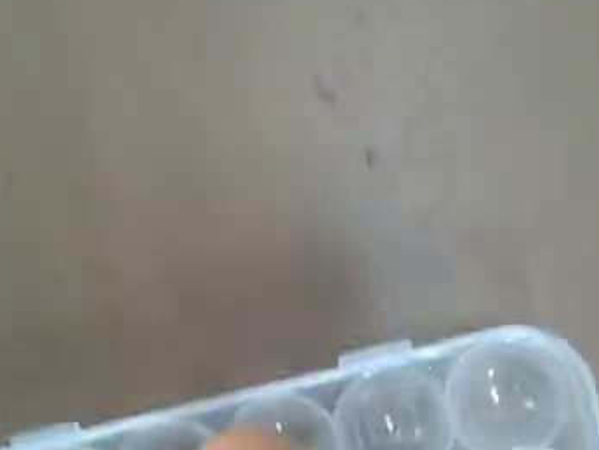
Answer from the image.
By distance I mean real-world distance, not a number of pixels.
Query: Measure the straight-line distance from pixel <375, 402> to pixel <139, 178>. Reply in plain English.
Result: From pixel <375, 402> to pixel <139, 178> it is 0.147 m.
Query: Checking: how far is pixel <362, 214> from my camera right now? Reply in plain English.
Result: By my estimate, pixel <362, 214> is 0.305 m from the camera.
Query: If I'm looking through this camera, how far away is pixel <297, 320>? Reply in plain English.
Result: The range from the camera to pixel <297, 320> is 0.305 m.
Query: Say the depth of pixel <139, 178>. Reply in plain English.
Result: The range from the camera to pixel <139, 178> is 0.312 m.
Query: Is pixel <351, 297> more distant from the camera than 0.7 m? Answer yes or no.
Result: No
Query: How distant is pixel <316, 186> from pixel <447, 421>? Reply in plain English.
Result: The 3D distance between pixel <447, 421> and pixel <316, 186> comes to 0.117 m.
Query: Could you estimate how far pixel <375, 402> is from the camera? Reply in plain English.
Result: Pixel <375, 402> is at a depth of 0.282 m.
